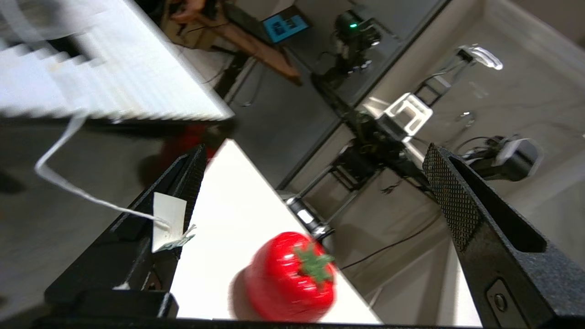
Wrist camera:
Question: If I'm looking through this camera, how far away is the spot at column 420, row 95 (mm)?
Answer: approximately 1156 mm

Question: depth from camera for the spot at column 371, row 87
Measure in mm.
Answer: approximately 1360 mm

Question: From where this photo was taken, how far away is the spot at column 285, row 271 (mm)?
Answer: approximately 224 mm

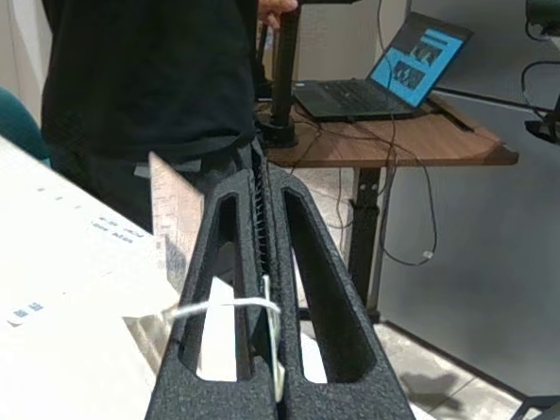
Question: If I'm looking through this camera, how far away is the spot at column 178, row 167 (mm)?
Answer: approximately 834 mm

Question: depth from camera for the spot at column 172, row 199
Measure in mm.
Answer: approximately 460 mm

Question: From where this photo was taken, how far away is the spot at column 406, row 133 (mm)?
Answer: approximately 1190 mm

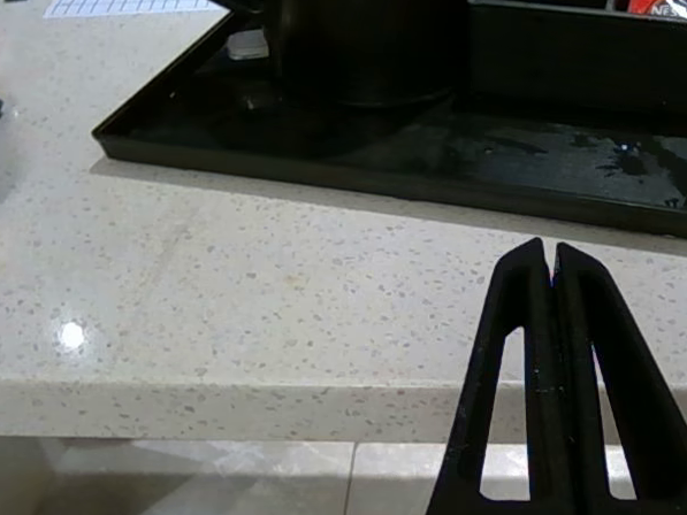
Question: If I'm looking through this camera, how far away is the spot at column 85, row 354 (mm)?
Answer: approximately 358 mm

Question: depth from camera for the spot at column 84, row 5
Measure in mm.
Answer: approximately 679 mm

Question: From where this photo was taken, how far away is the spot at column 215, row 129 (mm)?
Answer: approximately 489 mm

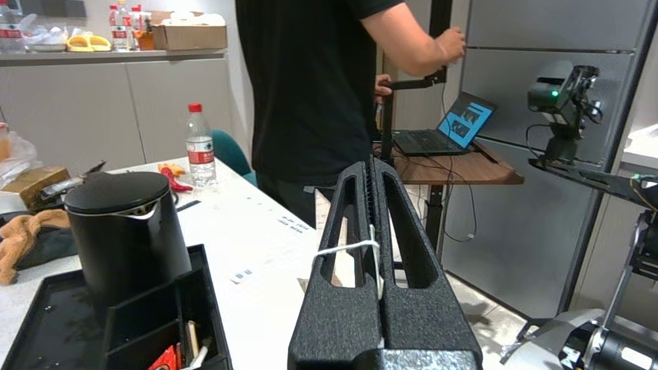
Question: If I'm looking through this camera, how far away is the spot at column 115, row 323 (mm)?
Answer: approximately 433 mm

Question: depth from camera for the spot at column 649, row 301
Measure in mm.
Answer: approximately 1102 mm

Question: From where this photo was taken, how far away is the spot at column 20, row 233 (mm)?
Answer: approximately 640 mm

